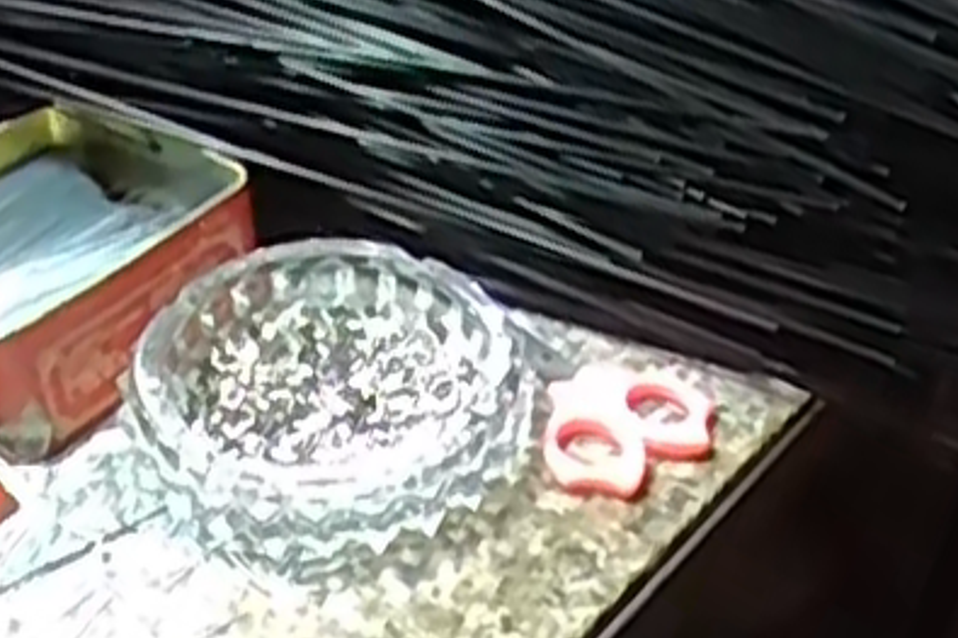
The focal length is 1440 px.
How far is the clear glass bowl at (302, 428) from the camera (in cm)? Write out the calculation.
Edge pixels: (123, 408), (533, 408)
True size ≈ 12.9 cm
Size in pixels = 533 − 123 = 410 px
Distance from the camera = focal length × true size / size in pixels = 1440 × 12.9 / 410 = 45.3 cm
